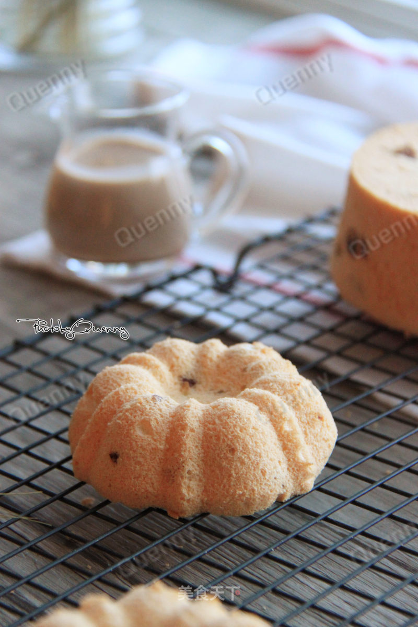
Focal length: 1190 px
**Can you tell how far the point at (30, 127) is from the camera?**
72.6 centimetres

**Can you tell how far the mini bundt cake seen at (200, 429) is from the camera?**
40.0 centimetres

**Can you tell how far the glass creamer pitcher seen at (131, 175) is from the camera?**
54.8 centimetres

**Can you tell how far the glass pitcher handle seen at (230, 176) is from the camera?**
59.3 centimetres

